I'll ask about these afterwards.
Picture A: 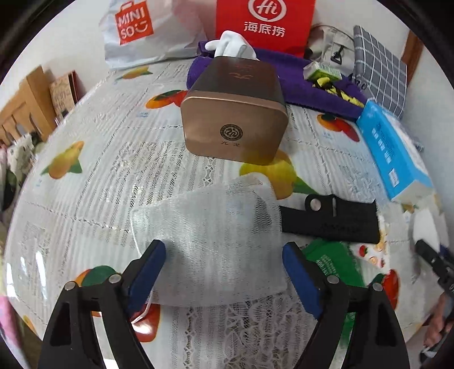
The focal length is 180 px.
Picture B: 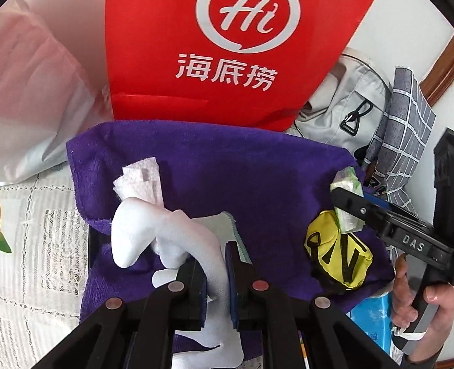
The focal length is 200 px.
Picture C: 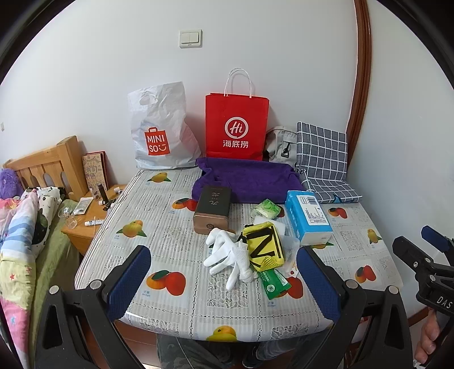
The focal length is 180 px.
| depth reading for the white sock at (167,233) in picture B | 9.0 centimetres |
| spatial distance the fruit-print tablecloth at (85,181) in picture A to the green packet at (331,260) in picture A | 23.9 centimetres |
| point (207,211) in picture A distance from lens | 13.3 centimetres |
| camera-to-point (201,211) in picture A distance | 13.3 centimetres |
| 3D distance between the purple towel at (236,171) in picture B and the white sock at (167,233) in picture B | 14.0 centimetres |
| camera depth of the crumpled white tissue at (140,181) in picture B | 15.9 centimetres |
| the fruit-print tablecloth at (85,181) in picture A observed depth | 13.8 centimetres |
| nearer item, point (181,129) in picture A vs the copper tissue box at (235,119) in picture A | the copper tissue box at (235,119) in picture A |
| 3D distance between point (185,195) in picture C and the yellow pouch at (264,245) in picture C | 29.0 centimetres |
